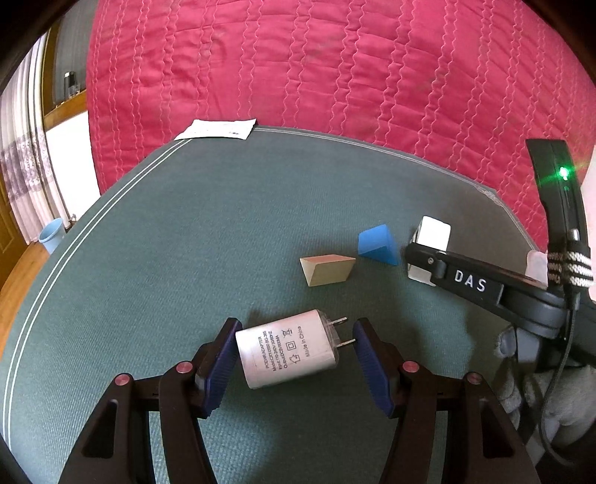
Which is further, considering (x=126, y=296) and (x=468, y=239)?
(x=468, y=239)

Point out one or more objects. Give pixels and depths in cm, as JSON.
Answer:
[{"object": "green table", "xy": [186, 242], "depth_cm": 18.4}, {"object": "blue wedge", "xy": [376, 244], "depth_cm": 18.9}, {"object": "white block", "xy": [434, 231], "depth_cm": 17.6}, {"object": "red quilt", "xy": [335, 75], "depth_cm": 34.0}, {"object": "white power adapter", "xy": [287, 348], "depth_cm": 10.1}]

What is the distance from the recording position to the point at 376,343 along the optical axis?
95 mm

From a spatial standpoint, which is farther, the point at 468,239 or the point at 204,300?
the point at 468,239

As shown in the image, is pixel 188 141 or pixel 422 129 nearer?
pixel 188 141

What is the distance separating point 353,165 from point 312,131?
16.9cm

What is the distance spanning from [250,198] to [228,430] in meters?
0.213

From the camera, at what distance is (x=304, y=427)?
10.2 centimetres

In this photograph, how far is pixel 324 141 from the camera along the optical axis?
39.0cm

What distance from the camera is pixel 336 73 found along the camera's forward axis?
1.108ft

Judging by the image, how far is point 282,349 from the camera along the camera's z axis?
0.330 feet

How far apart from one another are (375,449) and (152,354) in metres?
0.147

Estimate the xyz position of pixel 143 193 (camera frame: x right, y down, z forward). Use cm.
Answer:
(-19.3, -8.4, 22.8)

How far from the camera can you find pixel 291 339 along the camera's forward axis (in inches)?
4.06

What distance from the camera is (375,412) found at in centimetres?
11.0

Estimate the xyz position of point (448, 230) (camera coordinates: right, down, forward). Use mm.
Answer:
(133, -28, 173)

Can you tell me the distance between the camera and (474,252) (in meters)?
0.229

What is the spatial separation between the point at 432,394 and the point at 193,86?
59.5cm
